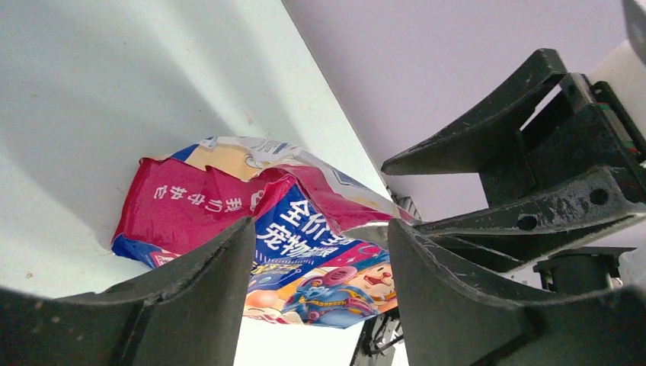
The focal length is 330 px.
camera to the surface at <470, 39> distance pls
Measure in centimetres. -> 62 cm
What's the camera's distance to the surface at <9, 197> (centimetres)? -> 28 cm
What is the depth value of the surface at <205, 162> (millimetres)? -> 333 mm
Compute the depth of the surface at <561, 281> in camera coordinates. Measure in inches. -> 17 in
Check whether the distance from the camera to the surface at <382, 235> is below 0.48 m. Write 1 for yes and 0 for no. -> 1
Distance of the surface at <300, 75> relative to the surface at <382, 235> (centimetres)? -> 49 cm
